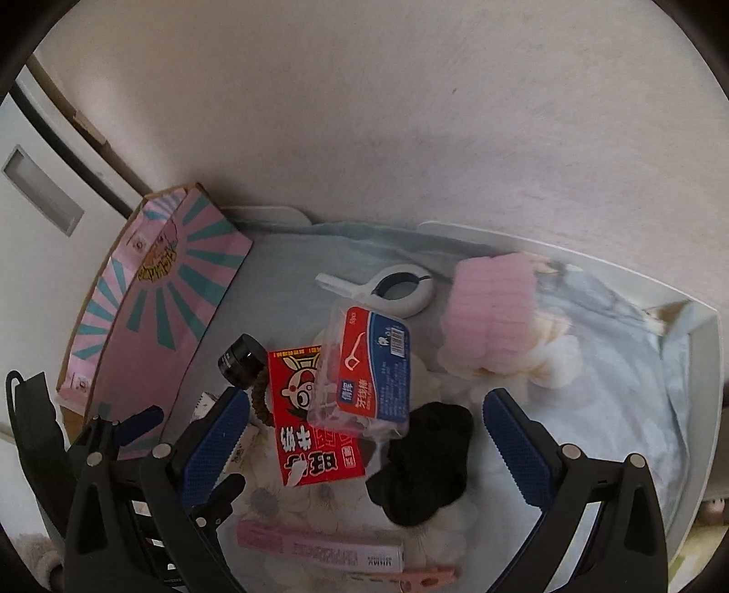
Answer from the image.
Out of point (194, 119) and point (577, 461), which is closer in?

point (577, 461)

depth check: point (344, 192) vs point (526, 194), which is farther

point (344, 192)

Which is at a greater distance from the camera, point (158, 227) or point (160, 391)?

point (158, 227)

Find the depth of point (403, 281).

approx. 21.0 centimeters

